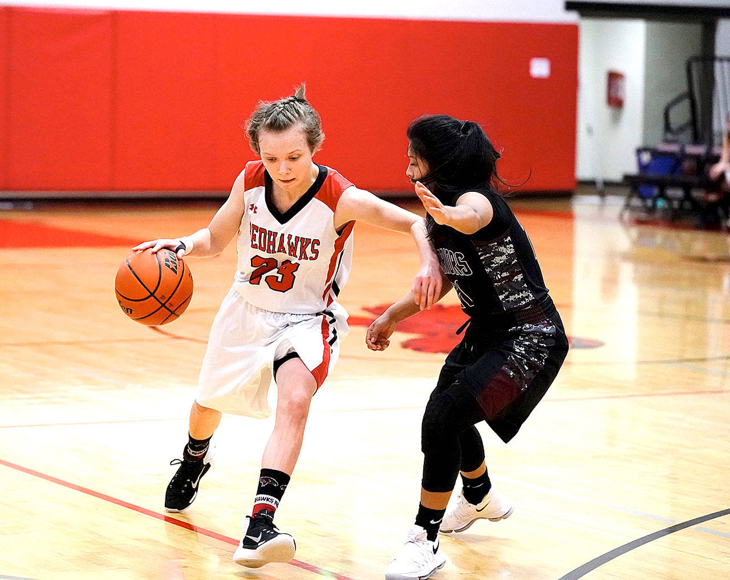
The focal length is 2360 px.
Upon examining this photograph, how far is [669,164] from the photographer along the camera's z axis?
3137cm

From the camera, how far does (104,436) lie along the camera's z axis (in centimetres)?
900

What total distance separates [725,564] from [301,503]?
5.21ft

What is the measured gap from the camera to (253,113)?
681 centimetres

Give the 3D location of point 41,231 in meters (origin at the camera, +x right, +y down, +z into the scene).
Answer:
(-3.18, -0.57, 23.20)

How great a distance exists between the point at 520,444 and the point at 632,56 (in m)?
28.9

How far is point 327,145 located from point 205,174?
1914 mm

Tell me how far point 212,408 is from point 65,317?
7395mm

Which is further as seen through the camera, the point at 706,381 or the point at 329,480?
the point at 706,381

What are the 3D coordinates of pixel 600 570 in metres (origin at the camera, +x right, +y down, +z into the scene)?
(0.63, 0.75, 6.34)

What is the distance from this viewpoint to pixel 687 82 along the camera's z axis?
37.0m

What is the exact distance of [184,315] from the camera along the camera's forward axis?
14.7 meters

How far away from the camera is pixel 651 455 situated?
8805mm

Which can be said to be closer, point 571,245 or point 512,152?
point 571,245

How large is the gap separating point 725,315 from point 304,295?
9.19 meters

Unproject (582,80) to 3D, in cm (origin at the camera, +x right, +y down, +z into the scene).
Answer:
(353, -340, 3834)

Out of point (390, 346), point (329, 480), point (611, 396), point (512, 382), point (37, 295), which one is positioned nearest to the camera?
point (512, 382)

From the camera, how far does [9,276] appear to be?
17406mm

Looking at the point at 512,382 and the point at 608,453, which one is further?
the point at 608,453

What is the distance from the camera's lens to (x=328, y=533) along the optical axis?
6.91 meters

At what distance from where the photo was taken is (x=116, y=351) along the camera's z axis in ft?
40.7

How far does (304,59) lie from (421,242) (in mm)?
24328

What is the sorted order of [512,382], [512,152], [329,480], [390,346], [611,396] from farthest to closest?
[512,152] > [390,346] > [611,396] > [329,480] > [512,382]
